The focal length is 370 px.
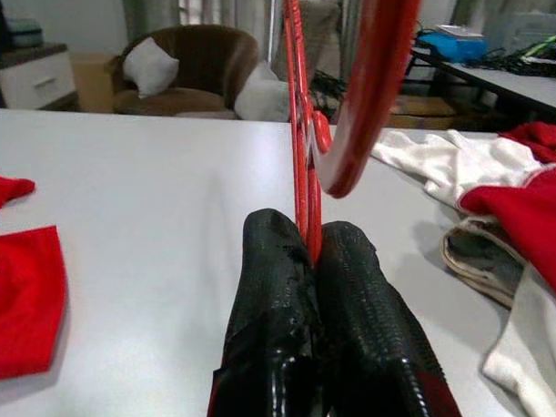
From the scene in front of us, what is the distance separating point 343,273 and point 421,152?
1.622 ft

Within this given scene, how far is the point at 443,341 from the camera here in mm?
252

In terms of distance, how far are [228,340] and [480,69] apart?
1.42 metres

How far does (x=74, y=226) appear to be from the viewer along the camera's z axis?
349 millimetres

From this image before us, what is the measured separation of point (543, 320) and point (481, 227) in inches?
3.29

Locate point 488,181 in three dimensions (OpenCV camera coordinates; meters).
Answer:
(0.244, -0.031, 0.428)

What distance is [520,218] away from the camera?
0.920 feet

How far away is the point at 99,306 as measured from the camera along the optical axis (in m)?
0.27

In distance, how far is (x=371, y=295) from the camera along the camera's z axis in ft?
0.21

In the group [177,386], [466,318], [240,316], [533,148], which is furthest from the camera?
[533,148]

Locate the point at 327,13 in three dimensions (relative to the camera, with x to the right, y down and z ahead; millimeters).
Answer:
(151, -599, 1128)

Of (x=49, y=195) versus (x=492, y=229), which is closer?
(x=492, y=229)

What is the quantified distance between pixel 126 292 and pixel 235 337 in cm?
24.6

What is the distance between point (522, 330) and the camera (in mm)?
255

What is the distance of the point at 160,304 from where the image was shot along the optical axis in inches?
10.57

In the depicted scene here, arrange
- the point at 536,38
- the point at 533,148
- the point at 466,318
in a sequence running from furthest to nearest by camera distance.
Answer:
the point at 536,38 → the point at 533,148 → the point at 466,318

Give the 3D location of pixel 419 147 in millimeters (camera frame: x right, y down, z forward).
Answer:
(202, -86, 526)

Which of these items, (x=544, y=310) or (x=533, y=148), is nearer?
(x=544, y=310)

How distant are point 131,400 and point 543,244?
11.40 inches

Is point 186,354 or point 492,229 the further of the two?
point 492,229

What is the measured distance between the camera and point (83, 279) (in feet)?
0.95

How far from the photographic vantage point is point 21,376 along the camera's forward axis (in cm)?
20.9

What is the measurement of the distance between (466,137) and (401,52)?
0.65 meters
